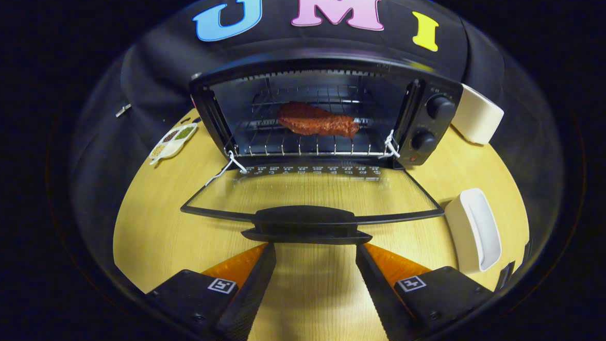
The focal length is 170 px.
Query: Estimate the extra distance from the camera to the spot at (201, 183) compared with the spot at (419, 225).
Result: About 3.4 inches.
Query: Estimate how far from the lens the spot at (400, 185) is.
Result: About 8.9 inches.
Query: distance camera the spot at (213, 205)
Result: About 9.2 inches.
